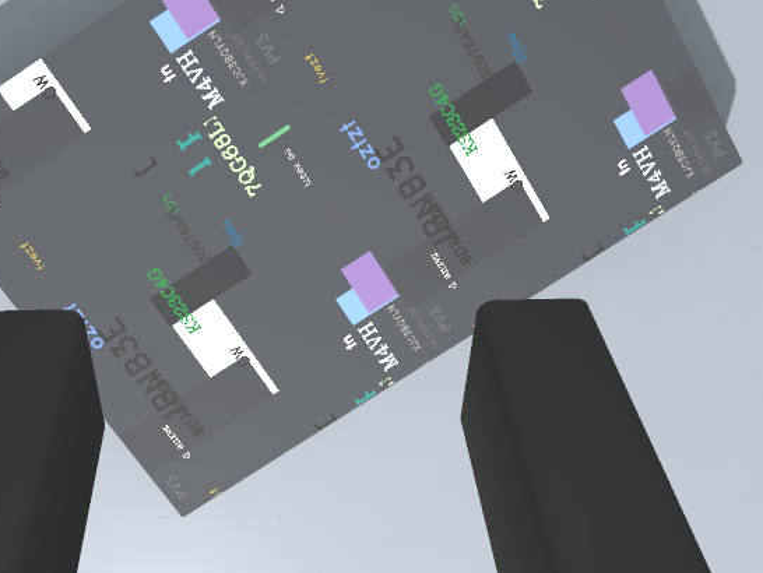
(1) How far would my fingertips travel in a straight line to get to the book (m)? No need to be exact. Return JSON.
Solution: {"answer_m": 0.12}
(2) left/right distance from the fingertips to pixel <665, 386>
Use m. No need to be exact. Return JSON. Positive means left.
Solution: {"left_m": -0.12}
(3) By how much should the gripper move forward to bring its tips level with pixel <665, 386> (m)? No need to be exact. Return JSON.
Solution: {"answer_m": 0.11}
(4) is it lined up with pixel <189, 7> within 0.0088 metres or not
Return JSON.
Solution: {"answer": false}
